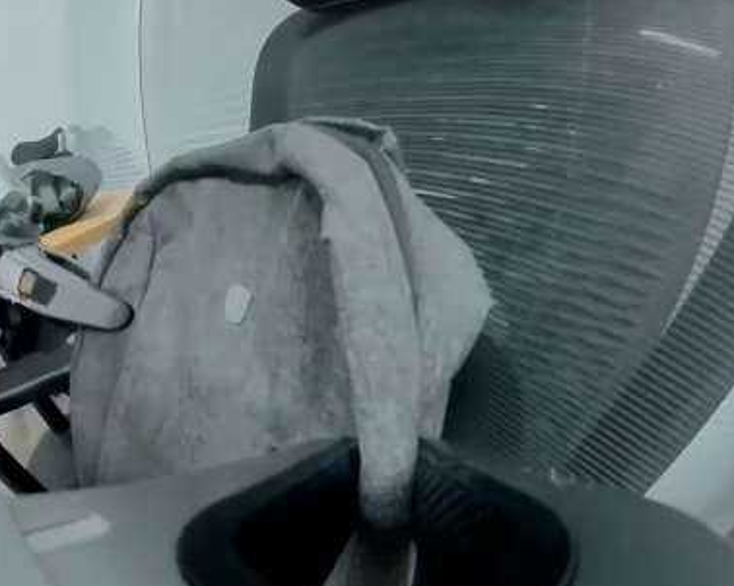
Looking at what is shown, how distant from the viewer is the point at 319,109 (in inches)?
11.89

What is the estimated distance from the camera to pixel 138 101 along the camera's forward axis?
57.6 centimetres

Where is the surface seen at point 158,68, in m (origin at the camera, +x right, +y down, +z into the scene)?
(-0.504, -0.537, 0.524)

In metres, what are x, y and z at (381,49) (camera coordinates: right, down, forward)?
(0.011, -0.231, 0.233)

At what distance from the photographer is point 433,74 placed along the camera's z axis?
0.215 meters

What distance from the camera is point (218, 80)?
452mm

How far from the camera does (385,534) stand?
0.285 feet

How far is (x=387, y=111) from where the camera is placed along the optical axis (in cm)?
25.5

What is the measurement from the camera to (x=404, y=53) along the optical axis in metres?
0.222

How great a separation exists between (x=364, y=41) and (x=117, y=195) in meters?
0.801

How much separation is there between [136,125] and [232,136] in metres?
0.423

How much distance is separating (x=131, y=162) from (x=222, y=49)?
516 millimetres

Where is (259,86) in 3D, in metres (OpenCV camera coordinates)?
(-0.139, -0.262, 0.320)

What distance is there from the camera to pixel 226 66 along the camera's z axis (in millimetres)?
432

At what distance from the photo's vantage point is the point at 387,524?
8.7 cm
